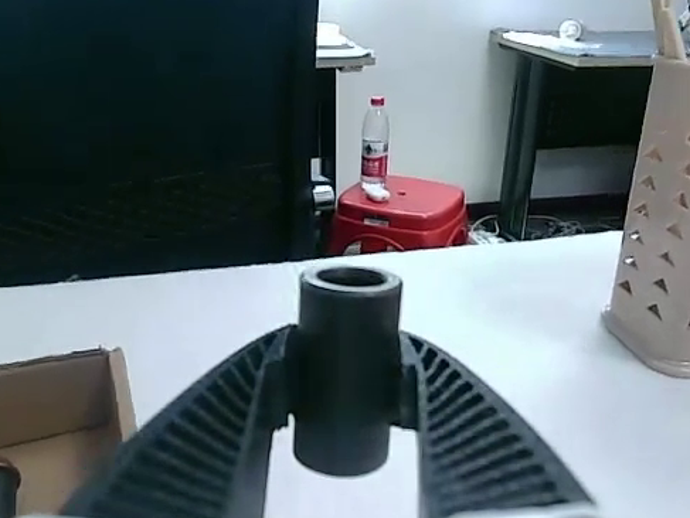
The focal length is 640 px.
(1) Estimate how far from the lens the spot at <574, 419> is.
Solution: 30.7 centimetres.
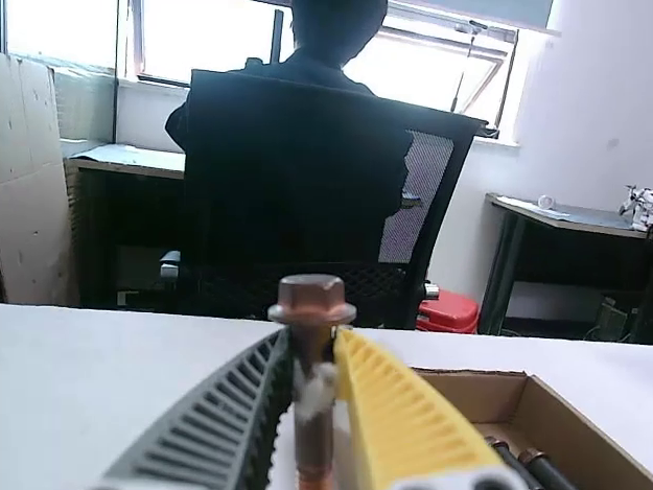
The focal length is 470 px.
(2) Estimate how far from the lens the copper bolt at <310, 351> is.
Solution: 12.1 centimetres.
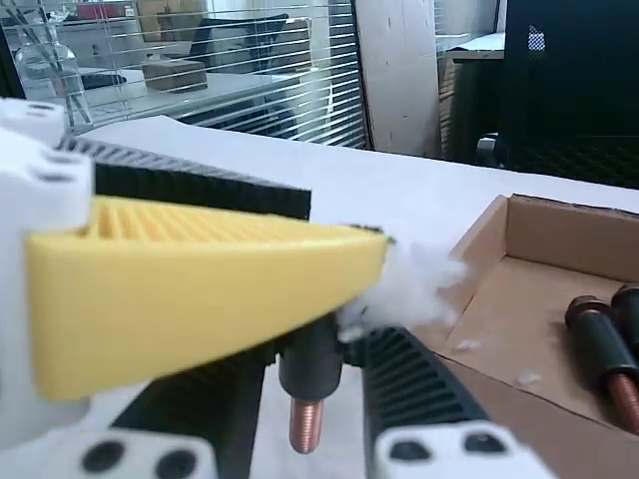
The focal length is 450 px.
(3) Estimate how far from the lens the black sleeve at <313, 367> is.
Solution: 12.2 centimetres.
